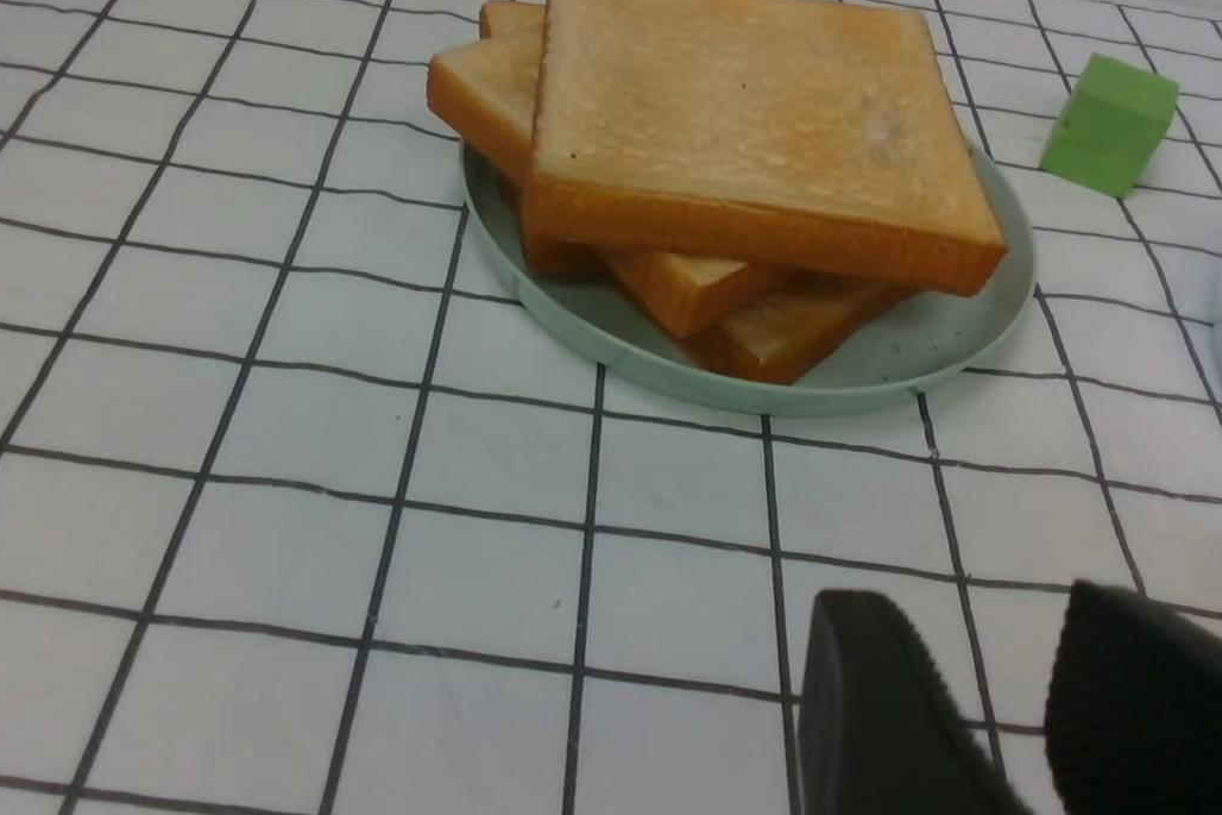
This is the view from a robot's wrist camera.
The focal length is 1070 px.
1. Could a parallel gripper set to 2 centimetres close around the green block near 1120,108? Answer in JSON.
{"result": false}
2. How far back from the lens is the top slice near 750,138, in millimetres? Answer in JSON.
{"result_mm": 273}
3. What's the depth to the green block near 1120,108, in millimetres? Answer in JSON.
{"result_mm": 388}
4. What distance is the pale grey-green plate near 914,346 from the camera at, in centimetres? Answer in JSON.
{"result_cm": 33.0}
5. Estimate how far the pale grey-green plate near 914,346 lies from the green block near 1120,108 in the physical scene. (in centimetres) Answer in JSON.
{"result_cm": 14.1}
